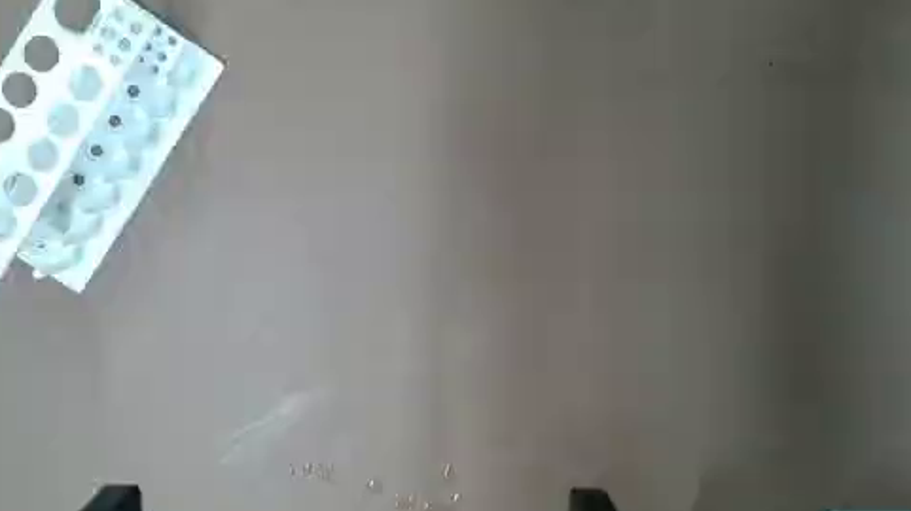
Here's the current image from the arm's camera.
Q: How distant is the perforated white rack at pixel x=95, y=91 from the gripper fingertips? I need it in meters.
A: 0.406
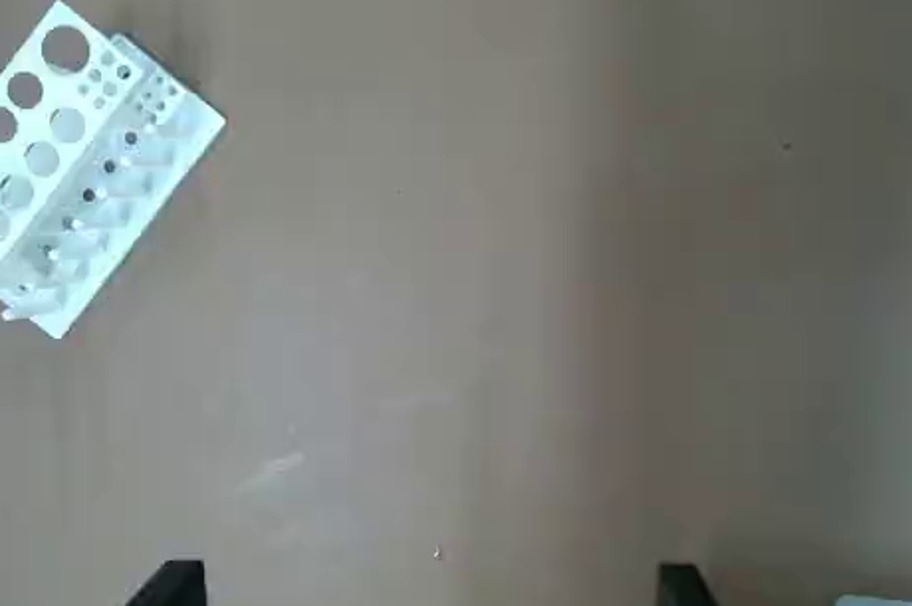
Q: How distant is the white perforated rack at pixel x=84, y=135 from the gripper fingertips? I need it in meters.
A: 0.448
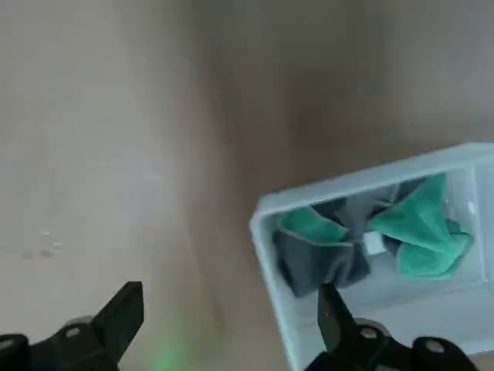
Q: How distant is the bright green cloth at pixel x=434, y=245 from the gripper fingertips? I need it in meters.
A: 0.322
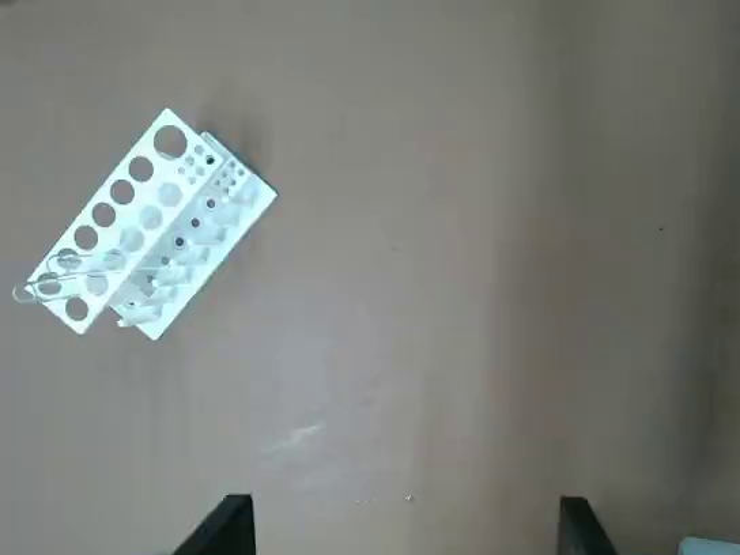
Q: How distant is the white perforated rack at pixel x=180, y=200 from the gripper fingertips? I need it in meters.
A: 0.438
